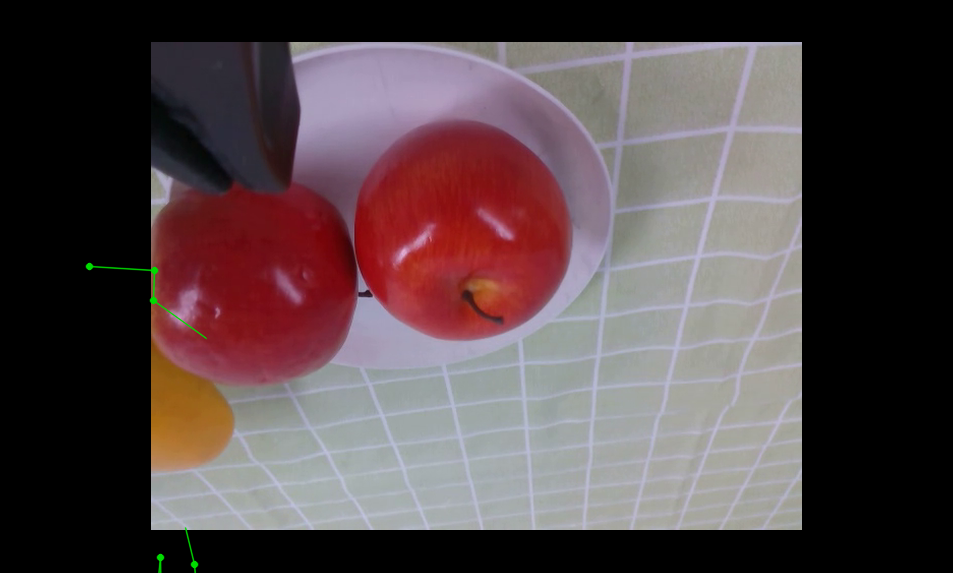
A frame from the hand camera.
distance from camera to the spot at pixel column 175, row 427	30.8 cm.
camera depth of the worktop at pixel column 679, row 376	40.9 cm.
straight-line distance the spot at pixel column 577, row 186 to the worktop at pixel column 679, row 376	19.8 cm.
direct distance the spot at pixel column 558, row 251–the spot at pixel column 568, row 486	36.4 cm.
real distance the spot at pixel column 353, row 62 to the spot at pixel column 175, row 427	20.4 cm.
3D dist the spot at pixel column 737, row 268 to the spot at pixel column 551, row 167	13.3 cm.
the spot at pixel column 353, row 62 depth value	22.2 cm.
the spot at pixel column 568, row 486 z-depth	52.4 cm.
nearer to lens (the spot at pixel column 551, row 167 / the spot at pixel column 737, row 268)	The spot at pixel column 551, row 167.
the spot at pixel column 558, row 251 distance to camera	21.6 cm.
